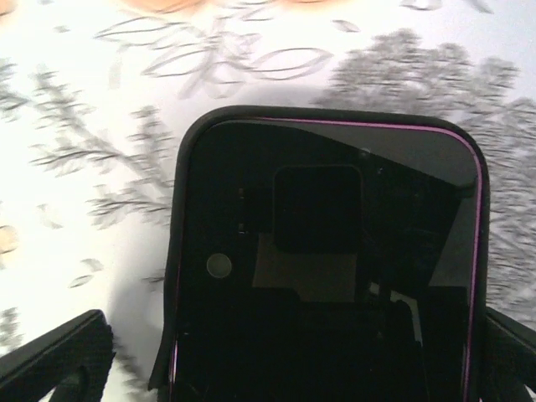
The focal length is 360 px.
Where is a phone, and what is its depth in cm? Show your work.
Position in the image: (326, 274)
Endpoints: (169, 252), (485, 264)
Size in pixels = sqrt((485 - 169)^2 + (264 - 252)^2) = 316 px
Actual size ≈ 7.8 cm
Depth = focal length * actual size / size in pixels = 360 * 7.8 / 316 = 8.9 cm
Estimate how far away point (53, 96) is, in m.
0.10
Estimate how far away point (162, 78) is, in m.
0.10
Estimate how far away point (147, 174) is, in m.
0.10
